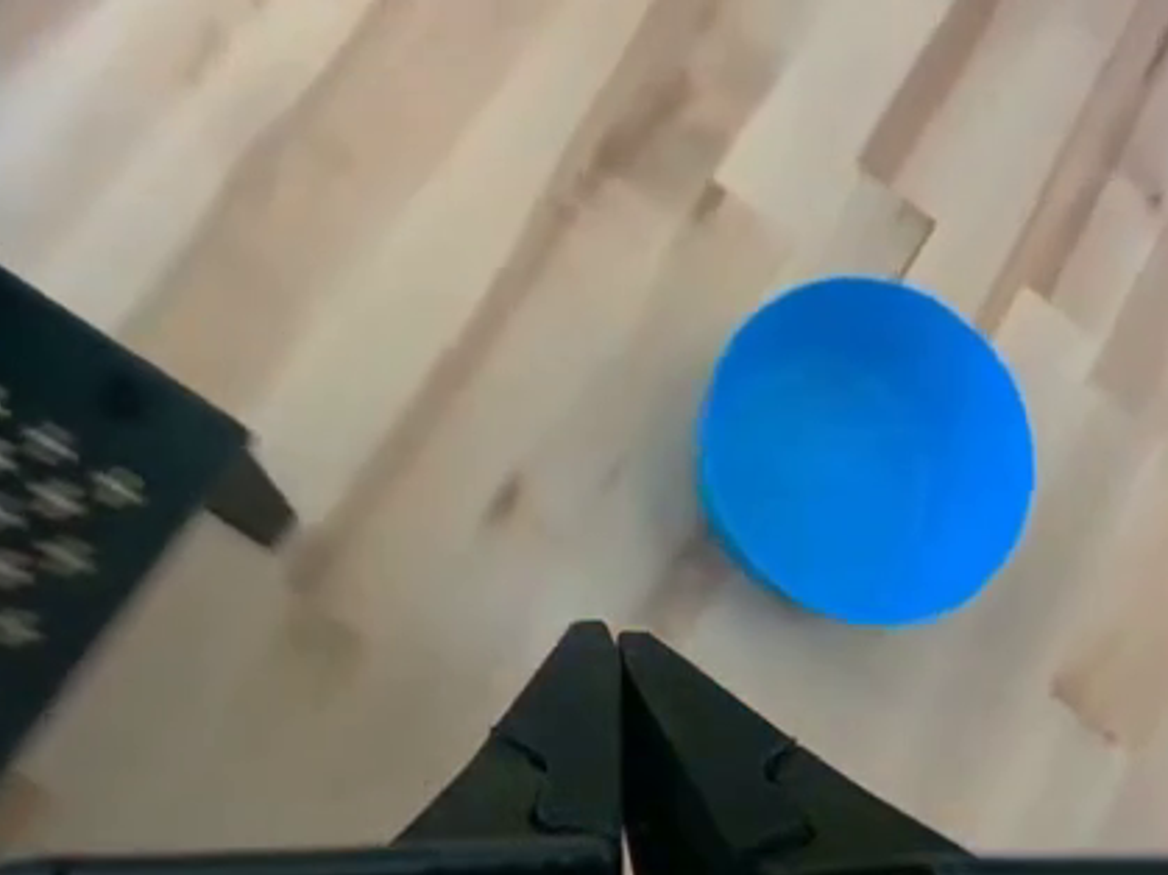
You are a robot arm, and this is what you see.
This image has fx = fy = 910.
> Determine whether the blue bowl @ (865,458) is narrower than 300 millimeters.
Yep.
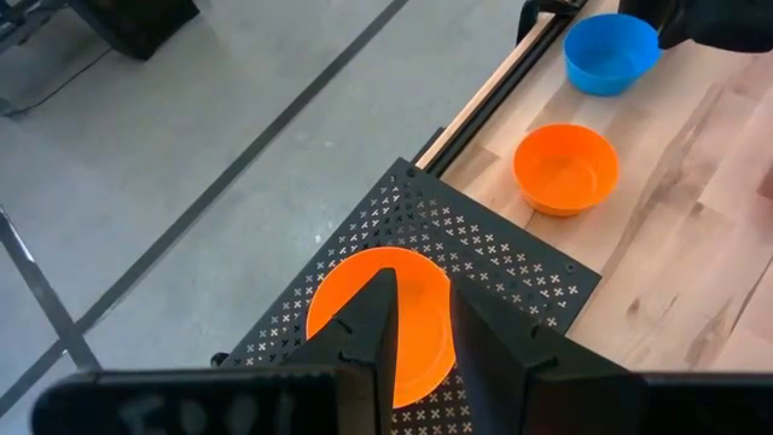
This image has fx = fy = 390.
> Determine whether the orange mini bowl @ (564,161) is narrower than 200 millimeters.
Yep.
